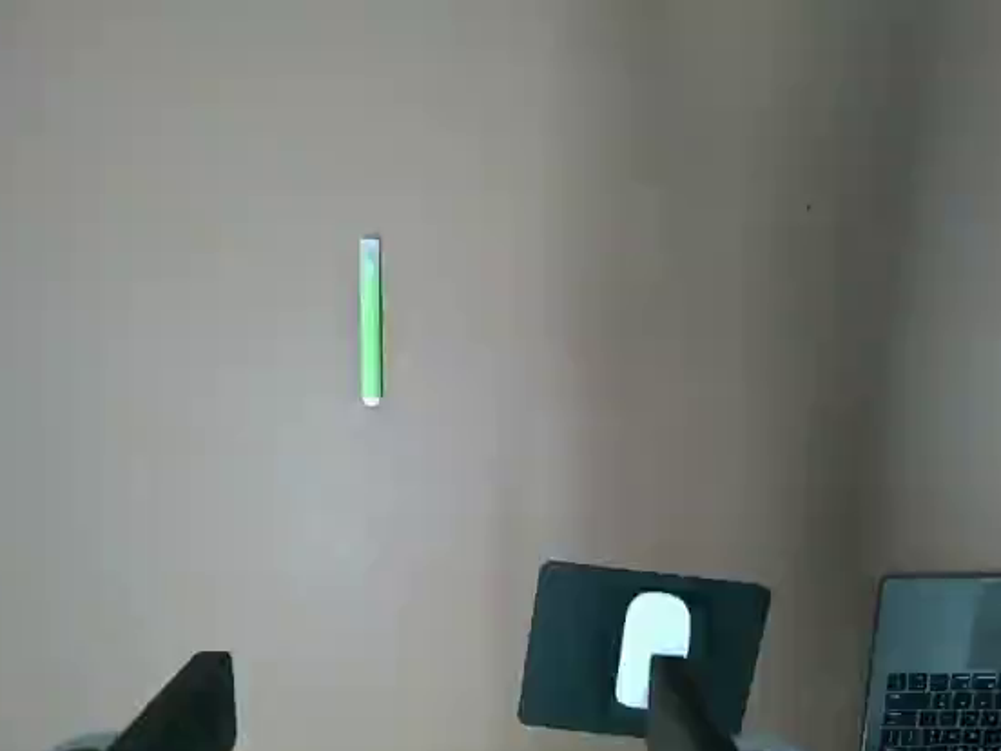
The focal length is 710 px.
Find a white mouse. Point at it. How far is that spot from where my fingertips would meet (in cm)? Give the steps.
Where the fingertips would meet: pixel (446, 664), depth ≈ 15.6 cm
White mouse: pixel (655, 630), depth ≈ 60.7 cm
Forward = object depth − fingertip depth = 60.7 − 15.6 = 45.1 cm
Right of the fingertips ≈ 15.7 cm
Down from the fingertips ≈ 11.7 cm
Straight-line distance = √(forward² + right² + down²) = √(45.1² + 15.7² + 11.7²) = 49.2 cm
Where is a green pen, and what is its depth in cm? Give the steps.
Pixel: (369, 245)
Edges: (369, 236), (373, 407)
Size in the image = √((373 − 369)² + (407 − 236)²) = 171 px
Physical size ≈ 13.6 cm
Distance = focal length × physical size / size in the image = 710 × 13.6 / 171 = 56.5 cm
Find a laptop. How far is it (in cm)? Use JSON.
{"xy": [962, 708], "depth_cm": 63.6}
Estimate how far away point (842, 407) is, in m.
0.585
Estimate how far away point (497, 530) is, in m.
0.607
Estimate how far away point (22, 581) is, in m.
0.615
